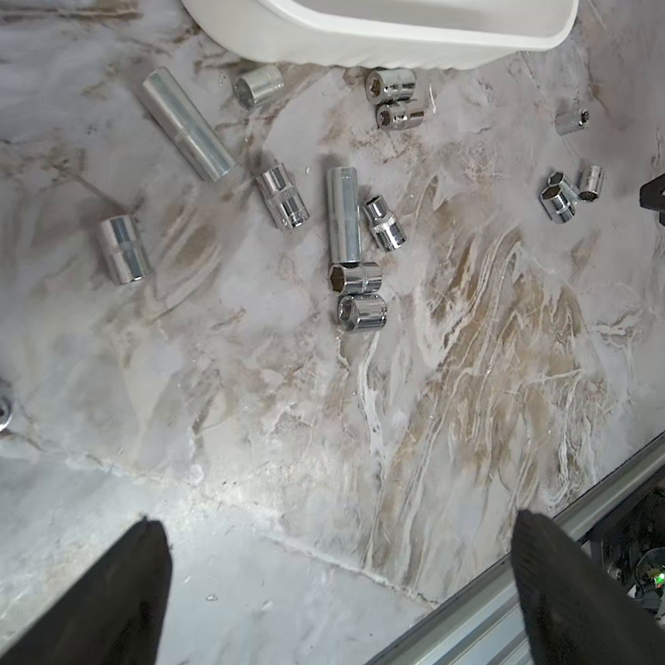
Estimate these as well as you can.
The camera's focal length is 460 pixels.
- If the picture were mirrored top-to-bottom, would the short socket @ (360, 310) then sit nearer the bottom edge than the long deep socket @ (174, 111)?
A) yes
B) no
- B)
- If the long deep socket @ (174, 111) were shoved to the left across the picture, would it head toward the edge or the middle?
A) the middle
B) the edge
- B)
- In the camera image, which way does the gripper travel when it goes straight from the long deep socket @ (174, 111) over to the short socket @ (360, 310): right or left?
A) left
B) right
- B)
